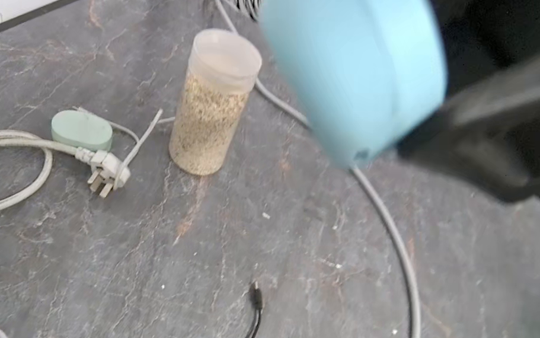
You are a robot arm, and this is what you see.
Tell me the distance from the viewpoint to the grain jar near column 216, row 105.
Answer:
Around 37.9 cm
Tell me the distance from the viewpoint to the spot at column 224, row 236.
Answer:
Around 39.4 cm
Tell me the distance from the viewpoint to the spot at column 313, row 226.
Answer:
Around 45.1 cm
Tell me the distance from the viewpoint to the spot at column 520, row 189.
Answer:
Around 13.2 cm
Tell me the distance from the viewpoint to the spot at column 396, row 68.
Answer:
Around 8.3 cm
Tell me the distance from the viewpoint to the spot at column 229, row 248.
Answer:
Around 38.6 cm
